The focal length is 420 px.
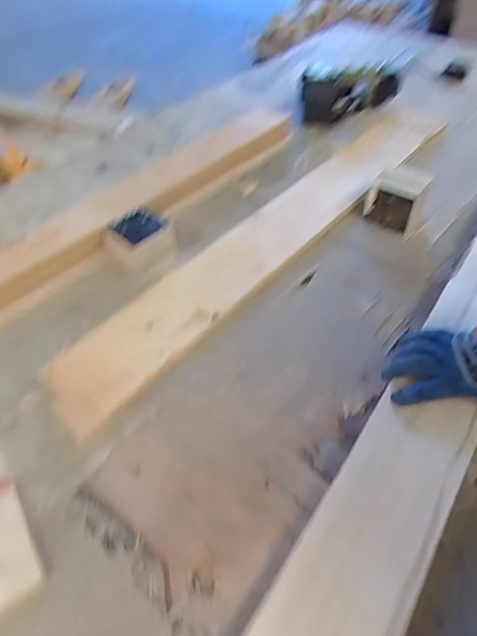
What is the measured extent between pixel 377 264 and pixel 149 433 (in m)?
0.504

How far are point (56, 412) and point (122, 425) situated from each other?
0.318ft

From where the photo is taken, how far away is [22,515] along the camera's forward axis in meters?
0.496

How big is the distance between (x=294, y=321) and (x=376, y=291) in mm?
160

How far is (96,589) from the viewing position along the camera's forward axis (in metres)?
0.458

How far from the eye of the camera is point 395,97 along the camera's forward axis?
114.7cm

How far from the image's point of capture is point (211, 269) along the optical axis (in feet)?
2.466

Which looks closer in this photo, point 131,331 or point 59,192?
point 131,331

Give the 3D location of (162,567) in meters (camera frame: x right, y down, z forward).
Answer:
(-0.085, 0.280, 0.469)

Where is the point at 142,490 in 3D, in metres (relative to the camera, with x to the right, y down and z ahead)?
(-0.121, 0.216, 0.527)

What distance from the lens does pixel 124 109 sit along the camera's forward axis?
98.23 inches

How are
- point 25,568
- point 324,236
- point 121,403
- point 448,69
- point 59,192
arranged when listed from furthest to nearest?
point 448,69
point 59,192
point 324,236
point 121,403
point 25,568

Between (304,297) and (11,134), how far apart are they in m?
2.321

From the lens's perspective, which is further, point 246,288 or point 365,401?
point 246,288

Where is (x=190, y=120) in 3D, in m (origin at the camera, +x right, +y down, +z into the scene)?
(-0.132, -0.539, 1.142)

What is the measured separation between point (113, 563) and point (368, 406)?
1.248ft

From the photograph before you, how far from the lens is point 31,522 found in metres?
0.494

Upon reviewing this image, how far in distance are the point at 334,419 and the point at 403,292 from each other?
11.16 inches

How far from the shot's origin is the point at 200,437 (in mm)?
569

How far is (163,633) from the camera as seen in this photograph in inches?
16.98

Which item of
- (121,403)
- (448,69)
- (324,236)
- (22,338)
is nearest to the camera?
(121,403)

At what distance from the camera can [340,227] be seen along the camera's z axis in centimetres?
84.6
